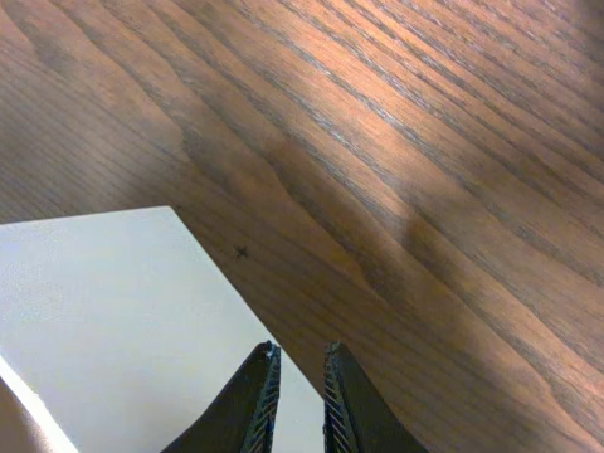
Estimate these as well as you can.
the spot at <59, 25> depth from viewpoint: 175 mm.
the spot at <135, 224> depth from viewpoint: 153 mm.
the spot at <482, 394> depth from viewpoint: 163 mm.
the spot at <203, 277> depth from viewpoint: 162 mm.
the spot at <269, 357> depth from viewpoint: 90 mm.
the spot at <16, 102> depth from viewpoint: 182 mm.
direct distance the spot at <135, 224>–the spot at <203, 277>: 33 mm.
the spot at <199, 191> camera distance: 173 mm.
